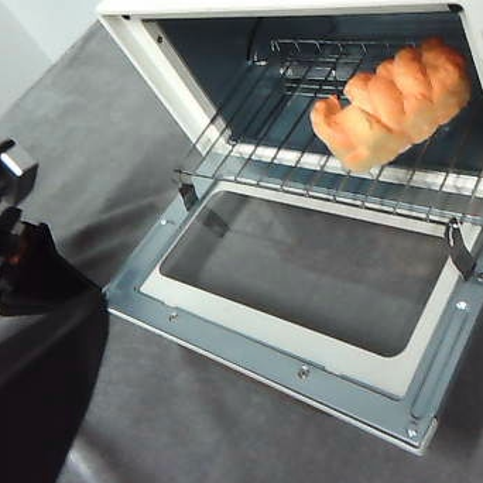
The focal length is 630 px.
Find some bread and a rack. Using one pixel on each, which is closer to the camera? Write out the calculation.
Bread: at (418, 89), depth ≈ 39.5 cm
Rack: at (257, 141), depth ≈ 55.0 cm
Depths: 39.5 < 55.0
Closer to the camera: bread
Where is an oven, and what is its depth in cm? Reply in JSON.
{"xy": [336, 284], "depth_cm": 47.2}
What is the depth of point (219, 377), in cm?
45.6
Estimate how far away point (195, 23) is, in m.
0.520
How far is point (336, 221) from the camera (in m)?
0.514
